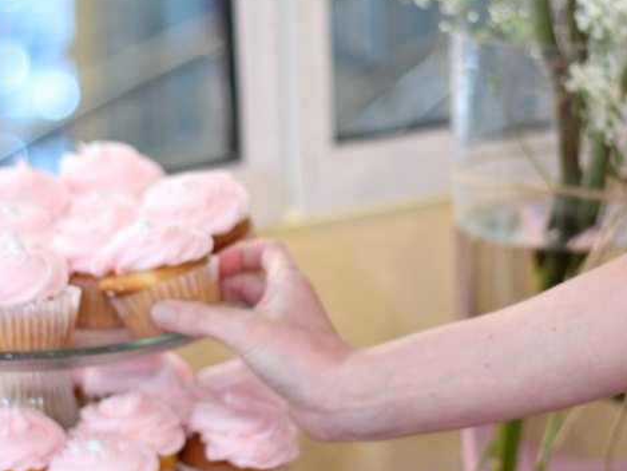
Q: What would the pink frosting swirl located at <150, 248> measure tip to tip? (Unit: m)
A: 0.07 metres.
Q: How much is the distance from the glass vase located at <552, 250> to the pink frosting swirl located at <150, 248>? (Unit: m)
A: 0.36 metres.
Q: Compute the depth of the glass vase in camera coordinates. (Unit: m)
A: 1.77 metres.
